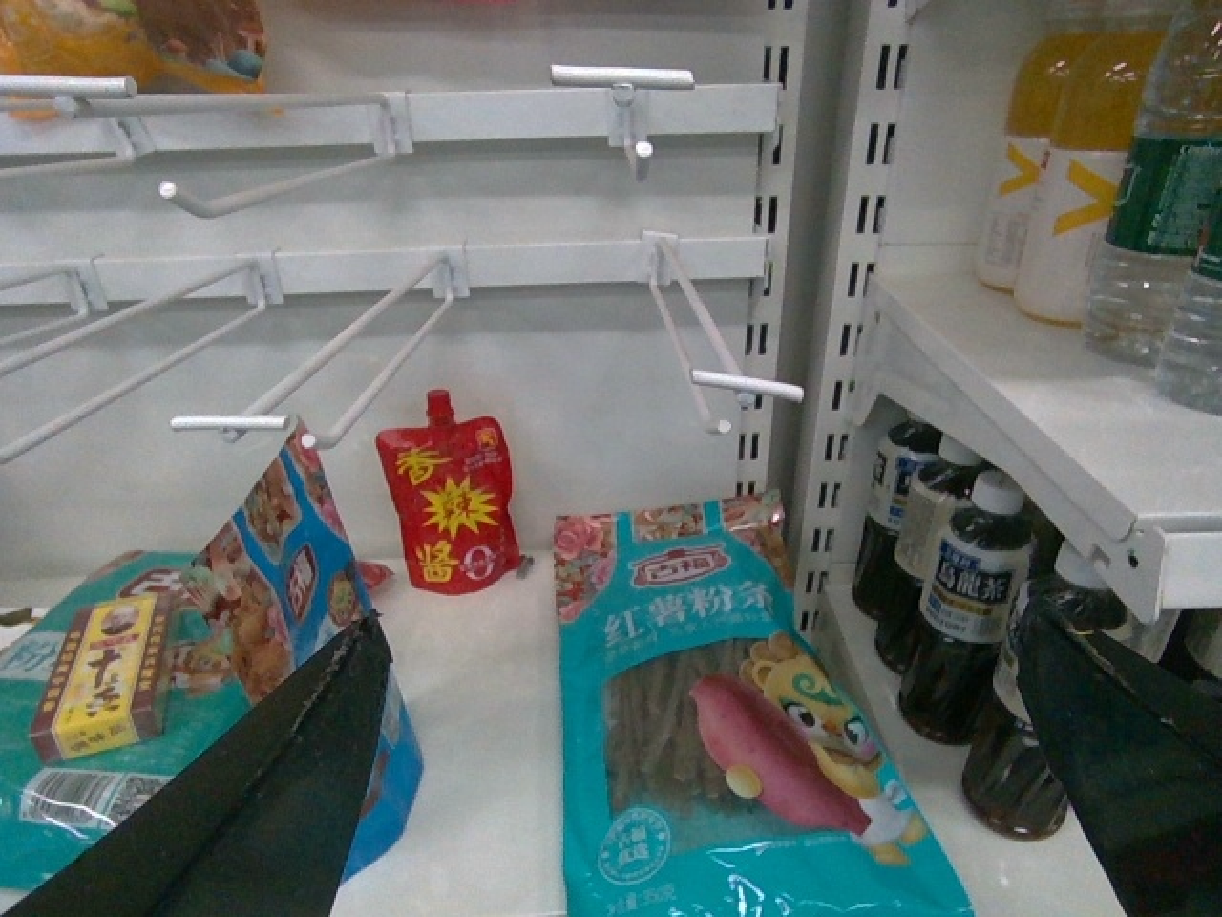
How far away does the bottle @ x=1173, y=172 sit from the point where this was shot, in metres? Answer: Looks like 0.373 metres.
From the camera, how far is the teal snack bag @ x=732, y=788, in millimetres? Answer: Depth: 414 millimetres.
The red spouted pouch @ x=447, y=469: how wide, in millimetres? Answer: Around 92 millimetres across.
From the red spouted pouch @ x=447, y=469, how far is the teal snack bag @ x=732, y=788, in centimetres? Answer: 31.8 centimetres or so.
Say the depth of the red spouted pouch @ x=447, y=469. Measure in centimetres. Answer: Approximately 59.3 centimetres.
